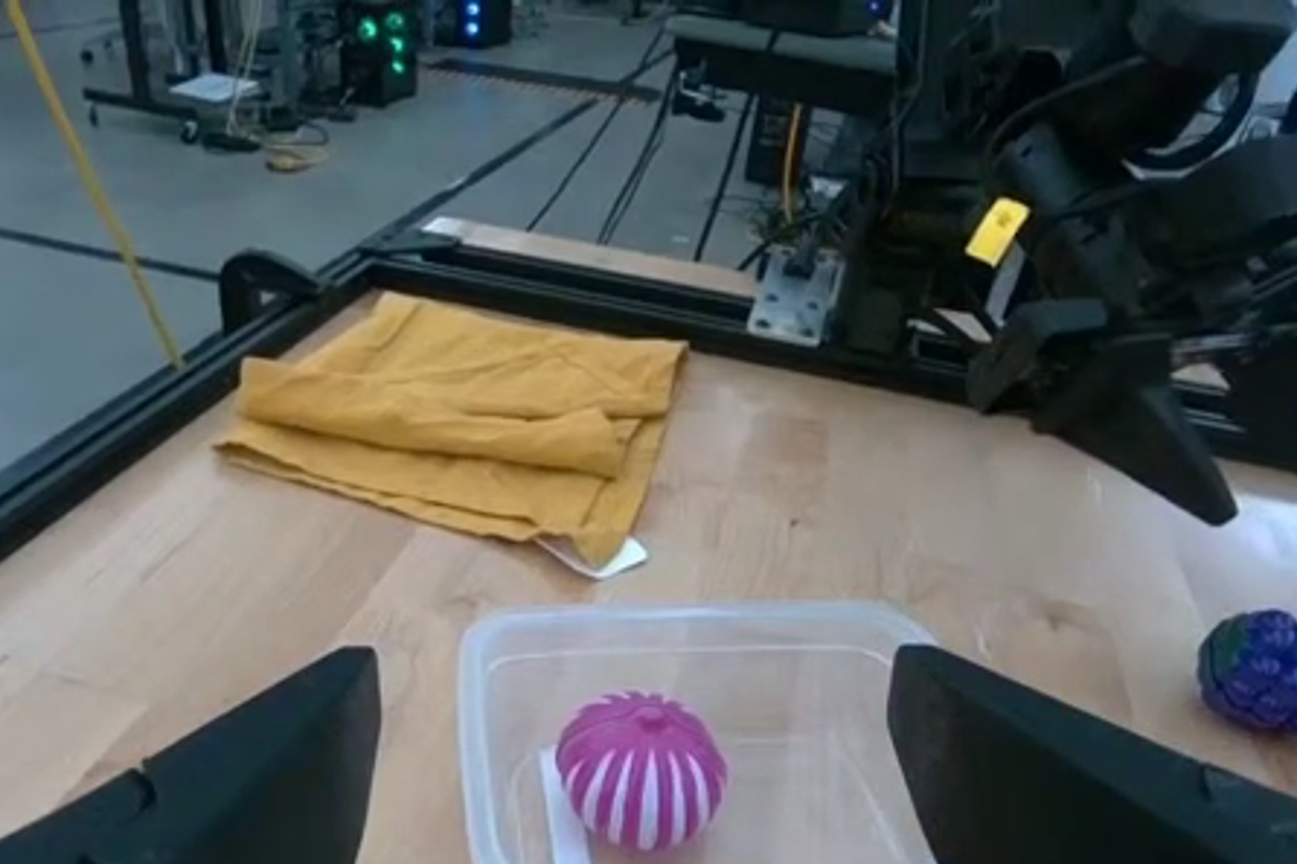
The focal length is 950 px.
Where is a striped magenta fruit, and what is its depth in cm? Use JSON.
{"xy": [641, 772], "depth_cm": 30.4}
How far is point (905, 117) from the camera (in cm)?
55.0
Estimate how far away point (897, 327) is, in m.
0.633
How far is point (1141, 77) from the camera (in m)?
0.381
